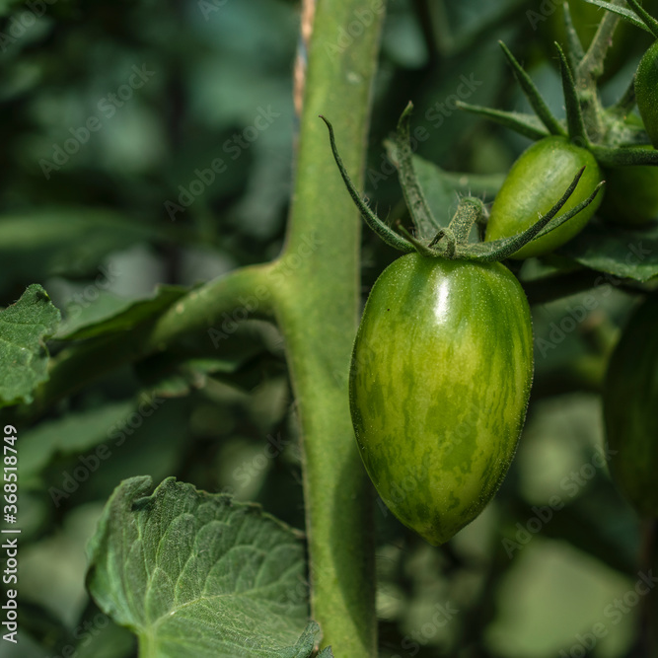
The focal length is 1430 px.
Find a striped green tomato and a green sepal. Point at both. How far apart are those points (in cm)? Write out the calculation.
Striped green tomato: at (441, 388), depth ~ 20.3 cm
Green sepal: at (364, 206), depth ~ 20.6 cm
Gap across the image ~ 2.8 cm
Depth gap = 20.6 - 20.3 = 0.3 cm
Straight-line distance = sqrt(gap across the image**2 + depth gap**2) = sqrt(2.8**2 + 0.3**2) = 2.8 cm
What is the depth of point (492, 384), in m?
0.204
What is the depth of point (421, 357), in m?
0.203
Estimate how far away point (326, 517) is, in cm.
23.5
